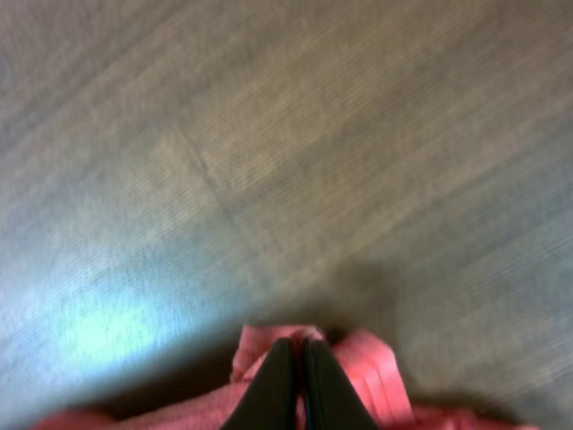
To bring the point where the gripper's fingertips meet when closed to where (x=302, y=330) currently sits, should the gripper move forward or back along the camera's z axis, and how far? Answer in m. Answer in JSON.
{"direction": "forward", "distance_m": 0.081}

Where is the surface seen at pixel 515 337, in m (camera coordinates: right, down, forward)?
(0.095, 0.051, 0.155)

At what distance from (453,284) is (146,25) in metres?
0.190

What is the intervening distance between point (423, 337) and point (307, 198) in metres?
0.079

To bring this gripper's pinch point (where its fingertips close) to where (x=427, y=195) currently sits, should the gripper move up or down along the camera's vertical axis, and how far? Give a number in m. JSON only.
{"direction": "up", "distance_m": 0.043}

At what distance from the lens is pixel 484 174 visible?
6.20 inches

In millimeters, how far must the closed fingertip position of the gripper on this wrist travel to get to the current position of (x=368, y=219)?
87

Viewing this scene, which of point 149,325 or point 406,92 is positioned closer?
point 406,92

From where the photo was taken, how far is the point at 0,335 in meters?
0.219

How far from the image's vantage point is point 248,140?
0.182 metres

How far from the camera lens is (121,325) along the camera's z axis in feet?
0.658

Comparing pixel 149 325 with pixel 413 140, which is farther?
pixel 149 325

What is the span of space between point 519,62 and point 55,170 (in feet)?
0.746

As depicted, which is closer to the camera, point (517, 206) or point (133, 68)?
point (517, 206)

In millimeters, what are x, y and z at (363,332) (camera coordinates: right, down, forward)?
(34, 52, 170)

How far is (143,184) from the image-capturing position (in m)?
0.196

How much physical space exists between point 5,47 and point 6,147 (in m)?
0.054

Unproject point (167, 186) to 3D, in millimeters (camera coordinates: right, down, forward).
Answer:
(-58, -14, 193)

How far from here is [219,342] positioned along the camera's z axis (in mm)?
188

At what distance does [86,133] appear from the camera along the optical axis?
0.668ft

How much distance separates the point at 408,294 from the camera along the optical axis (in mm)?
166

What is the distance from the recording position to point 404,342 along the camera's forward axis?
0.166 metres

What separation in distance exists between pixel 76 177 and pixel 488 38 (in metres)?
0.206

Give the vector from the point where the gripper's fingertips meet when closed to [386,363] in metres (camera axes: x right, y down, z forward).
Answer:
(0.037, 0.027, 0.063)

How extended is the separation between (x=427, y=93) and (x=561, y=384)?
13.2 centimetres
